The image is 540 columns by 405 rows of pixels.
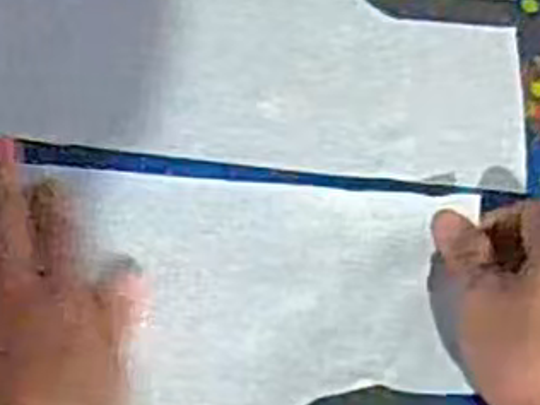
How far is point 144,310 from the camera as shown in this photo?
0.540m

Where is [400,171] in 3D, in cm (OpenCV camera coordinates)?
(6.6, -1.6, 60.7)

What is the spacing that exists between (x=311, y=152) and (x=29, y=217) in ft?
0.499

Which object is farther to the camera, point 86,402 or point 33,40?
point 33,40

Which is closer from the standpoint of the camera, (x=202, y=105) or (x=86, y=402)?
(x=86, y=402)

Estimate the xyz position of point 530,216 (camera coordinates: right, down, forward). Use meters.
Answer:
(0.119, 0.006, 0.548)

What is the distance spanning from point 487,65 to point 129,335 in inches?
9.90

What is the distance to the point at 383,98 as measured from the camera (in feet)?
2.065

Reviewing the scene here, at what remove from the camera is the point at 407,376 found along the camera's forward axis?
0.543 m

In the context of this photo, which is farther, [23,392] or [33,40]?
[33,40]

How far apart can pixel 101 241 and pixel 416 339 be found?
0.505 ft

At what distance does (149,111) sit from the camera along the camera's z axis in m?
0.599

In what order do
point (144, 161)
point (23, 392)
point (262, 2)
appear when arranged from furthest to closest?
point (262, 2)
point (144, 161)
point (23, 392)

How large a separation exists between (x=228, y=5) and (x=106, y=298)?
0.622 ft

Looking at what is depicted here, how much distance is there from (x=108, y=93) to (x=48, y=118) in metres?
0.036

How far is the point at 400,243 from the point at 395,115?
8.2cm

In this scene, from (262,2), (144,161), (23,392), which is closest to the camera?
(23,392)

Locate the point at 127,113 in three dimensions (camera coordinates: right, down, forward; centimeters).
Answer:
(-7.3, -4.5, 59.6)

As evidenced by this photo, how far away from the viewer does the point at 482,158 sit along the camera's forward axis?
0.612 m

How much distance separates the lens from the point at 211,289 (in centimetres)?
55.5

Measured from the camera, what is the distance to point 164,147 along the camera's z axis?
59.1 cm

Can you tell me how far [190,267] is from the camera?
1.829 feet

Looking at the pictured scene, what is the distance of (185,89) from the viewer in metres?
0.609
